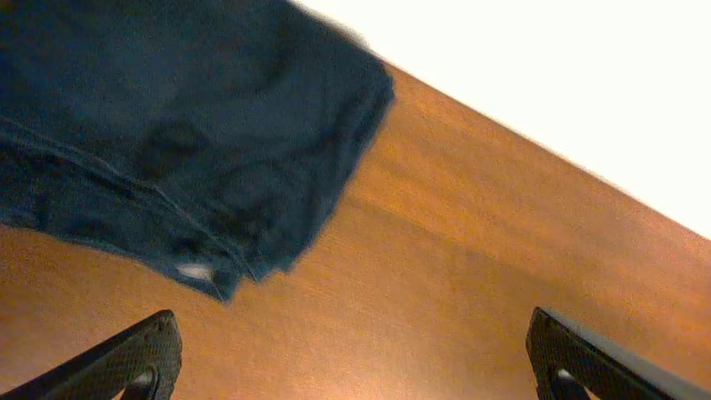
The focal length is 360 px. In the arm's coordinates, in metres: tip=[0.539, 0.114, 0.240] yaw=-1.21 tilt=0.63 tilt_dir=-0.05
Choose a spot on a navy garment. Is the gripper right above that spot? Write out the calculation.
Navy garment: pixel (193, 109)
Where the gripper would land: (282, 269)
Offset right in the image: about -0.076 m
Offset up in the image: about 0.129 m
Image right, in the arm's axes = (cos(yaw), sin(yaw)) = (cos(-1.21), sin(-1.21)) = (0.353, -0.936)
Image up, in the arm's axes = (-sin(yaw), cos(yaw)) = (0.936, 0.353)
Move = offset right * image right + offset up * image up = -0.076 * (0.353, -0.936) + 0.129 * (0.936, 0.353) = (0.094, 0.117) m
New position = tip + move = (0.539, 0.114) + (0.094, 0.117) = (0.633, 0.231) m
Distance to move = sqrt(0.094^2 + 0.117^2) = 0.150 m
Lined up (within 0.02 m)? 0.150 >= 0.02, so no
